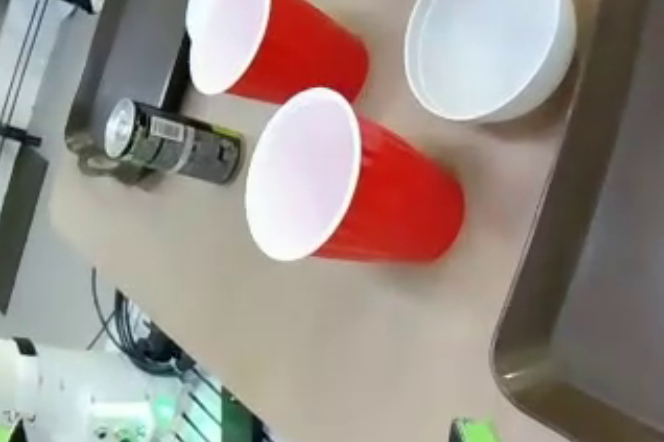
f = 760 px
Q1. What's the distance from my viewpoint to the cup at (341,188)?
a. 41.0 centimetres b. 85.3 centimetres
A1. a.

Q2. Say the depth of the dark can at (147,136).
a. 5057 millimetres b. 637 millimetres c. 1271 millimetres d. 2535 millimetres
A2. b.

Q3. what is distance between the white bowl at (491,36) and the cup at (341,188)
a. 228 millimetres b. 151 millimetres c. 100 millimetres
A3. b.

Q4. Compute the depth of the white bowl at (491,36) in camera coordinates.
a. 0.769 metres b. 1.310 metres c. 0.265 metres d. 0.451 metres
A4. d.

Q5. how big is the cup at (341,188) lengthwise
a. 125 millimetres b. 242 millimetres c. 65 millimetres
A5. a.

